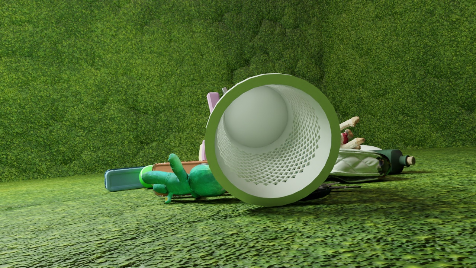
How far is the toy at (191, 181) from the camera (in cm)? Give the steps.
Edges: (141, 177), (215, 178)
True size ~ 13.5 cm
Apparent size = sqrt((215 - 141)**2 + (178 - 177)**2) = 74 px
Focal length ~ 340 px
Depth = focal length * true size / apparent size = 340 * 13.5 / 74 = 62.0 cm
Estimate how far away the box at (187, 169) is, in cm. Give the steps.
Edges: (148, 168), (207, 163)
True size ~ 12.0 cm
Apparent size = sqrt((207 - 148)**2 + (168 - 163)**2) = 59 px
Depth = focal length * true size / apparent size = 340 * 12.0 / 59 = 69.2 cm
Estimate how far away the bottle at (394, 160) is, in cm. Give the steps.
Edges: (373, 151), (415, 162)
True size ~ 11.2 cm
Apparent size = sqrt((415 - 373)**2 + (162 - 151)**2) = 43 px
Depth = focal length * true size / apparent size = 340 * 11.2 / 43 = 88.6 cm
